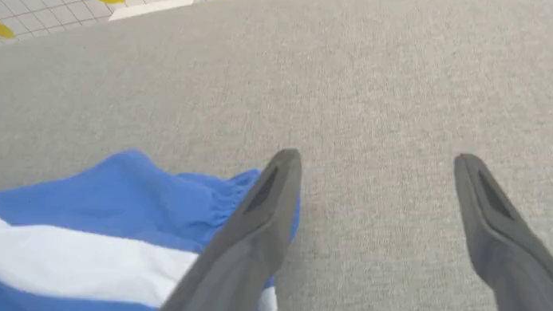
pixel (498, 36) further from lens than pixel (35, 70)
True or false? -> False
Can you measure pixel (498, 36) to pixel (162, 13)? -> 35.3cm
How far back from pixel (319, 235) is pixel (136, 71) along the optical axis? -> 16.4cm
Distance of pixel (162, 13) from the lens? -> 45.6cm
How far from pixel (35, 70) is pixel (136, 71)? -> 13.5cm
